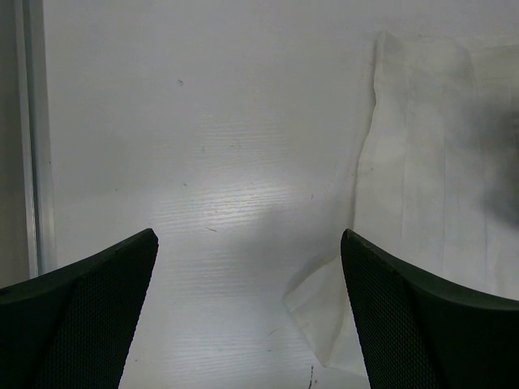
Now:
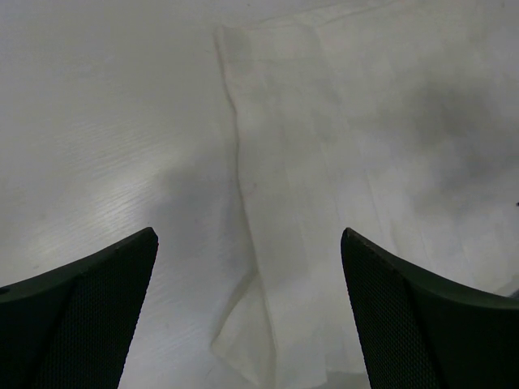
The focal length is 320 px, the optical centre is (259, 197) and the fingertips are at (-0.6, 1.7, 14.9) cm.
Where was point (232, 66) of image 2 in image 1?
[383, 66]
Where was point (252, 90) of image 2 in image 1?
[395, 88]
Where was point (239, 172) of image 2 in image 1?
[361, 155]
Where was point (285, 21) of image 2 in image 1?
[444, 40]
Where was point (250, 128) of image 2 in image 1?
[383, 119]
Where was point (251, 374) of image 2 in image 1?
[312, 336]
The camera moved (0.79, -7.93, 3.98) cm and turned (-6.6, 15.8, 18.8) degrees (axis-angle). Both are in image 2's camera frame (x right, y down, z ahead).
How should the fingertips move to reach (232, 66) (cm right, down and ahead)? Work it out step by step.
Match in image 1: (383, 66)
Lens distortion: small
Corrected for the turn = (383, 66) rotated by (6.6, -15.8, -18.8) degrees = (241, 9)
Parallax in y = 9 - 66 = -57 px
Pixels from centre = 9 - 197 = -188 px
Depth = (focal length * move down - pixels from centre * move ahead) / parallax = (320 * (-7.93) - (-188) * 3.98) / (-57) = (-2537.6 - (-748.24)) / (-57) = -1789.36 / (-57) = 31.4 cm
Right of the camera = (x - centre x) * depth / focal length = (232 - 259) * 31.4 / 320 = -2.6 cm
Down from the camera = (y - centre y) * depth / focal length = (66 - 197) * 31.4 / 320 = -12.9 cm
From the fingertips = (right, down, depth) - fingertips = (-2.6, -12.9, 31.4) - (-0.6, 1.7, 14.9) = (-2.0, -14.6, 16.5) cm
Between the fingers? no
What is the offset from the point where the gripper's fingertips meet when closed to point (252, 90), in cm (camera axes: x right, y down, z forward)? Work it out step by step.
Match in image 1: (395, 88)
Lens distortion: small
Corrected for the turn = (395, 88) rotated by (6.6, -15.8, -18.8) degrees = (258, 29)
Parallax in y = 29 - 90 = -61 px
Pixels from centre = 29 - 197 = -168 px
Depth = (focal length * move down - pixels from centre * move ahead) / parallax = (320 * (-7.93) - (-168) * 3.98) / (-61) = (-2537.6 - (-668.64)) / (-61) = -1868.96 / (-61) = 30.6 cm
Right of the camera = (x - centre x) * depth / focal length = (252 - 259) * 30.6 / 320 = -0.7 cm
Down from the camera = (y - centre y) * depth / focal length = (90 - 197) * 30.6 / 320 = -10.2 cm
From the fingertips = (right, down, depth) - fingertips = (-0.7, -10.2, 30.6) - (-0.6, 1.7, 14.9) = (-0.1, -11.9, 15.7) cm
Between the fingers? no
